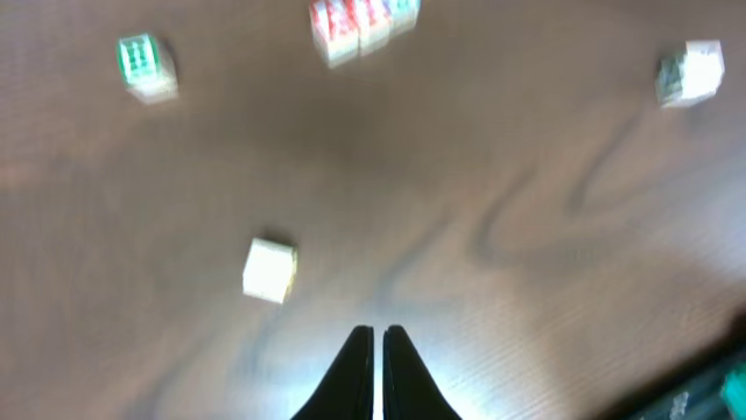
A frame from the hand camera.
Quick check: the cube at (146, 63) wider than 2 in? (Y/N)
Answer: N.
